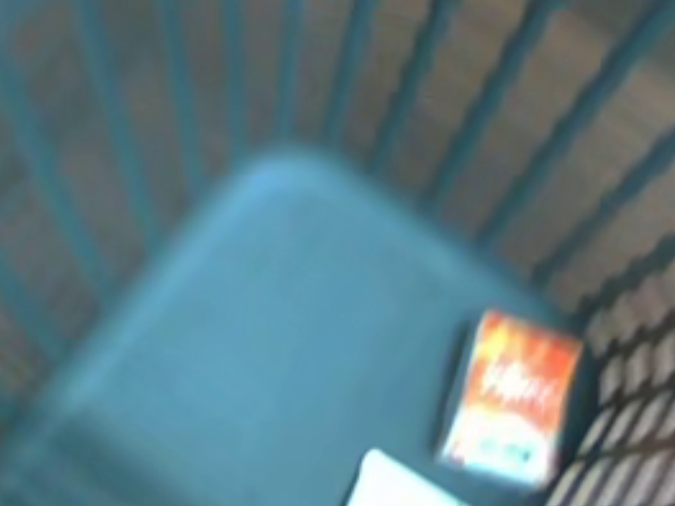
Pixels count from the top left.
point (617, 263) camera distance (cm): 40.6
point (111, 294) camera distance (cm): 40.3
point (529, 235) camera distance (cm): 43.7
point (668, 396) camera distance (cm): 36.8
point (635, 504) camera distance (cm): 33.4
